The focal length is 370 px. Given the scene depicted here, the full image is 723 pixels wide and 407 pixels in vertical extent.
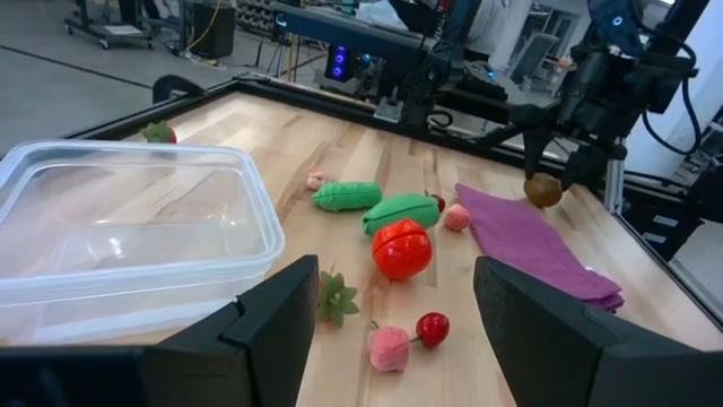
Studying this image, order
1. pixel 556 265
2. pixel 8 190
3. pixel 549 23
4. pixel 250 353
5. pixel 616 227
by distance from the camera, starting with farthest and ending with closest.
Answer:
pixel 549 23
pixel 616 227
pixel 556 265
pixel 8 190
pixel 250 353

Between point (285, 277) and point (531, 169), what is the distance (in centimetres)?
48.9

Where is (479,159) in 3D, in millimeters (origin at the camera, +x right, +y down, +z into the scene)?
(191, -78, 608)

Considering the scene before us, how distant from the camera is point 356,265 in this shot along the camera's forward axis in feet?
1.04

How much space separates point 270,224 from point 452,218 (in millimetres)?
218

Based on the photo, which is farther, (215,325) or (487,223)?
(487,223)

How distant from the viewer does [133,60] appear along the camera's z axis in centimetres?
205.8

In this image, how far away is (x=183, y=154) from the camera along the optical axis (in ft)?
1.06

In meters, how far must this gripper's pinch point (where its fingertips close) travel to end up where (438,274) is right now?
0.24

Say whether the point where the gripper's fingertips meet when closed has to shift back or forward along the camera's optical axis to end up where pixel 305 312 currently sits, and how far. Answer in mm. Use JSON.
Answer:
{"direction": "back", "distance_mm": 21}

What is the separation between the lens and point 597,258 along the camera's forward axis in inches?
16.79

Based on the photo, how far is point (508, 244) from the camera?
0.39 meters

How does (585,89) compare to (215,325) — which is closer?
(215,325)

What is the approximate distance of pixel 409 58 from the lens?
763 mm

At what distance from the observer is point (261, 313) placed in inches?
2.71

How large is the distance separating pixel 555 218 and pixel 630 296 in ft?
0.46

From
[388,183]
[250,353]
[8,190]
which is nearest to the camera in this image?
[250,353]

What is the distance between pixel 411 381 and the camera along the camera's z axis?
0.24m

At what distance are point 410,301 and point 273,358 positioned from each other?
239 millimetres

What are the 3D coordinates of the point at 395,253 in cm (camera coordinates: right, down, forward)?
(2.5, 3.8, 29.9)

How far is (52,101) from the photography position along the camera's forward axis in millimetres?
1495

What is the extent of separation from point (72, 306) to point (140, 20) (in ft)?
8.83

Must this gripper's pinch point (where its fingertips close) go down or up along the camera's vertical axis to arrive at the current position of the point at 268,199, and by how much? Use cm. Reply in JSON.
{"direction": "up", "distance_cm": 2.5}

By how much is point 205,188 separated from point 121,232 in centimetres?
7.8

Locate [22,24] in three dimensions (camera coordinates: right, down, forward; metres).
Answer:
(-2.040, -1.087, 2.163)

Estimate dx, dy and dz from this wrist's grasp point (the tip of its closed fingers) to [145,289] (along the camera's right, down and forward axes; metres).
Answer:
(-0.127, 0.025, 0.084)

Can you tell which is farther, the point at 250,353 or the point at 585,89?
the point at 585,89
